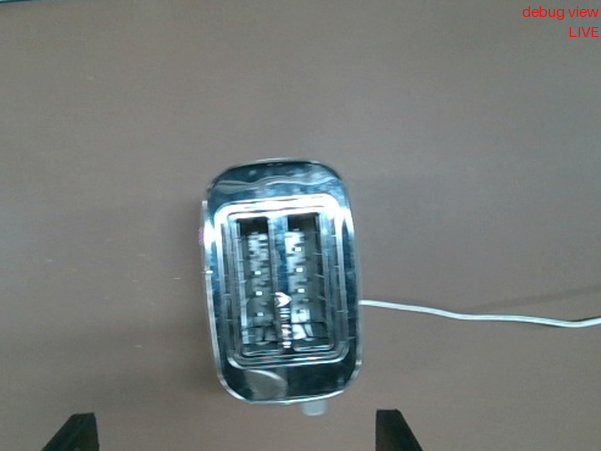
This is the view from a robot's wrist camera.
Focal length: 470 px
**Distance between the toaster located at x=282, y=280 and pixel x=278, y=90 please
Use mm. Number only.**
303

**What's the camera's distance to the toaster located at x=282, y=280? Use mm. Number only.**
481

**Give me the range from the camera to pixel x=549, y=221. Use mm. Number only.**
676

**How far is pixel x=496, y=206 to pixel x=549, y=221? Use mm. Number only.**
76

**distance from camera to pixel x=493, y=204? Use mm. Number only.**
672

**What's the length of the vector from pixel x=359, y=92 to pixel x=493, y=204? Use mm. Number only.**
242

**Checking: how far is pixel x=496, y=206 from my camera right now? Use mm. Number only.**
673

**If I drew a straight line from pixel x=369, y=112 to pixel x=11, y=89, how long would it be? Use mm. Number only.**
501

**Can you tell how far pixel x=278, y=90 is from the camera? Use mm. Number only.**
662

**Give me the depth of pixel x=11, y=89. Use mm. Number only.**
639

